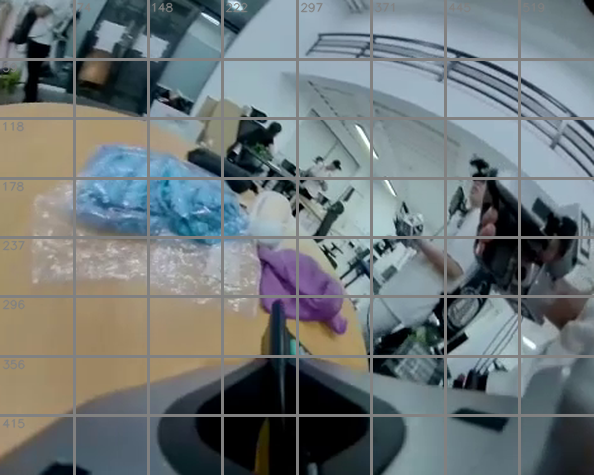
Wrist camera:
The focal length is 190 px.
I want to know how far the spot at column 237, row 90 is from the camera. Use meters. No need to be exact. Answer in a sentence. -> The camera is 3.3 meters from the spot at column 237, row 90.
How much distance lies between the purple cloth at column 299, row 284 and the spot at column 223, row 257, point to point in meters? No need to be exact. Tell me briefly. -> Straight line: 0.1 meters.
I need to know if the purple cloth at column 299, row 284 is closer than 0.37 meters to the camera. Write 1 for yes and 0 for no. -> 1
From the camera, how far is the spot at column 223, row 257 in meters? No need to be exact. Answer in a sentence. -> Its depth is about 0.2 meters.
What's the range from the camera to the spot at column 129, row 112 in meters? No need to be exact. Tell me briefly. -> Estimated at 2.5 meters.
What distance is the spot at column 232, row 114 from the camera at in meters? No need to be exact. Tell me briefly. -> Close to 3.3 meters.
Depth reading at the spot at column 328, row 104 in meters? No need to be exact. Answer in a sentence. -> I'd say 4.2 meters.
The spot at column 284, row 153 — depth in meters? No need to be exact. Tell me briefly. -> Depth: 4.6 meters.
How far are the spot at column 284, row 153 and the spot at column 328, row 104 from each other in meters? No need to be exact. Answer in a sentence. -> That's roughly 1.6 meters.
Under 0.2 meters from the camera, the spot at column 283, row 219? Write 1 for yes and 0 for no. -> 0
